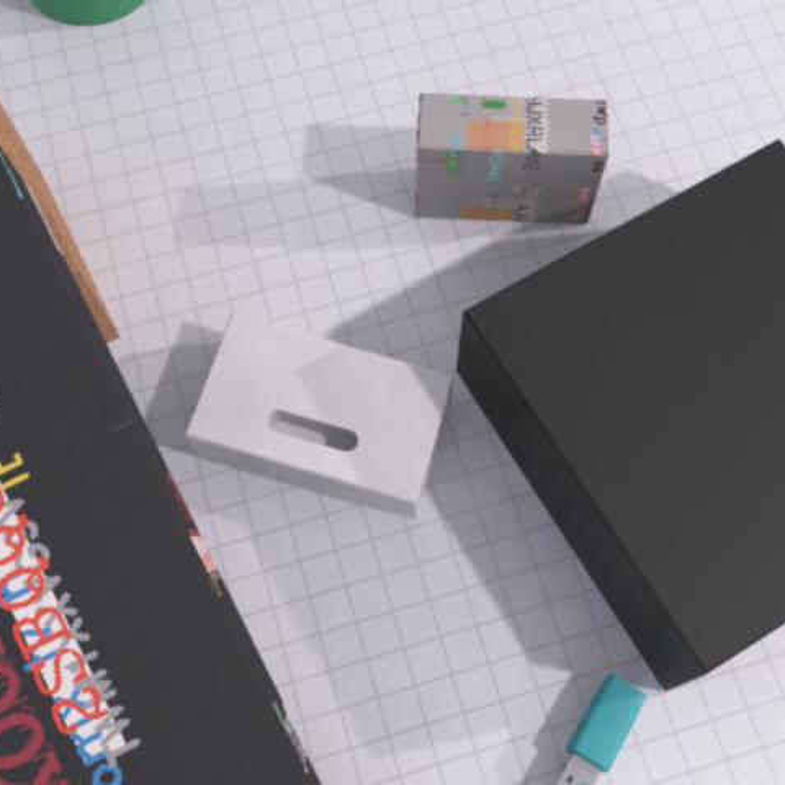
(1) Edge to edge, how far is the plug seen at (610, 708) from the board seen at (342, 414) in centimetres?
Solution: 6.6 centimetres
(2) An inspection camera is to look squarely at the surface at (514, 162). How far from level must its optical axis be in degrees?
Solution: 0 degrees
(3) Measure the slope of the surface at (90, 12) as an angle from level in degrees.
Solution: 83 degrees
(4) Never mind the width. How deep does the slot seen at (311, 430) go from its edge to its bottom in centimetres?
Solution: 1.1 centimetres
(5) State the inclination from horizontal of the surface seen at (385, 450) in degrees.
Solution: 0 degrees
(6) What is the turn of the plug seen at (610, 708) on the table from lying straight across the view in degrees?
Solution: 58 degrees
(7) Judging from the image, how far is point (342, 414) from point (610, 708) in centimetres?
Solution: 10.3 centimetres
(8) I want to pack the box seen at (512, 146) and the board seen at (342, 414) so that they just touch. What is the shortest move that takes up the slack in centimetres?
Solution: 5.3 centimetres
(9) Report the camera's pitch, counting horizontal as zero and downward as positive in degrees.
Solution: 70 degrees
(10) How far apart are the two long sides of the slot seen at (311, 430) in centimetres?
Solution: 0.6 centimetres
